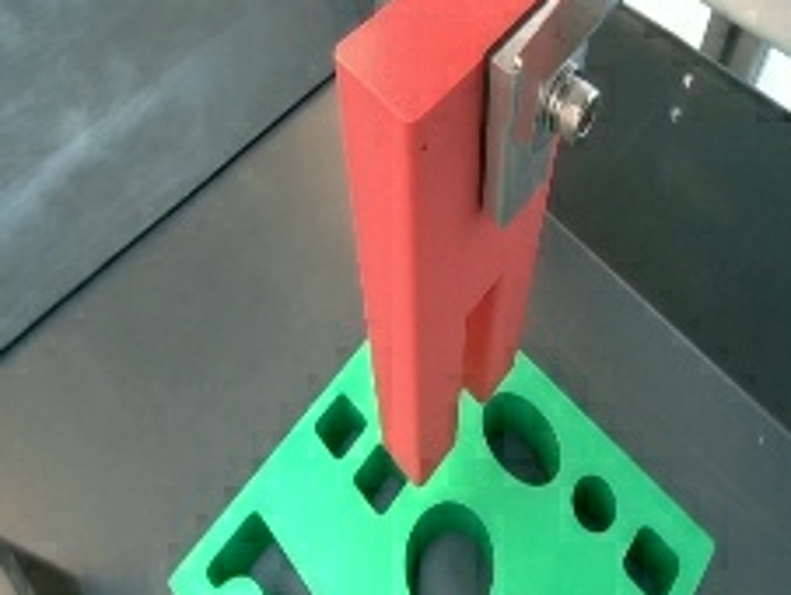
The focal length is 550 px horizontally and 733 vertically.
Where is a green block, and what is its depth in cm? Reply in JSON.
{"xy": [575, 554], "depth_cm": 31.8}
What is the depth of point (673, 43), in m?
0.366
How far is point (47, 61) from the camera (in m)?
0.444
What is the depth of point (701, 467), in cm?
38.7
